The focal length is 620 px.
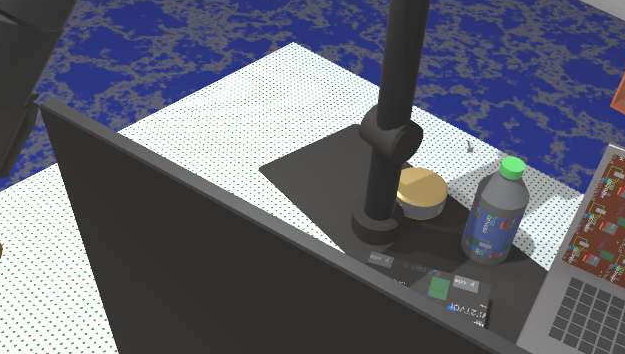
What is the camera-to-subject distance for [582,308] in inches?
30.98

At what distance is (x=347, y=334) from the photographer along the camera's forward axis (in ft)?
0.823

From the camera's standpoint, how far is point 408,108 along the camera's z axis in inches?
28.99

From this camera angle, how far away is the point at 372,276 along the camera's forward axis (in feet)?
0.743

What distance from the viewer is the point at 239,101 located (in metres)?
1.111

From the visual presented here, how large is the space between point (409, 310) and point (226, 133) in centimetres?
85.2

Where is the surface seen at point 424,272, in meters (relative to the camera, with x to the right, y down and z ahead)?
(0.145, 0.124, 0.797)

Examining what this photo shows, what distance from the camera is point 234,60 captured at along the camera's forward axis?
95.30 inches

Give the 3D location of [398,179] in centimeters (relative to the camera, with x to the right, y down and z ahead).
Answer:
(11.4, 0.3, 81.9)

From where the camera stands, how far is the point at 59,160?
1.031ft

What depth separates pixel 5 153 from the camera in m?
0.456

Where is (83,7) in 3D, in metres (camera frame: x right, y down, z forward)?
(-0.933, -0.692, 2.657)

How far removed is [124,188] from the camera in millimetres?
291
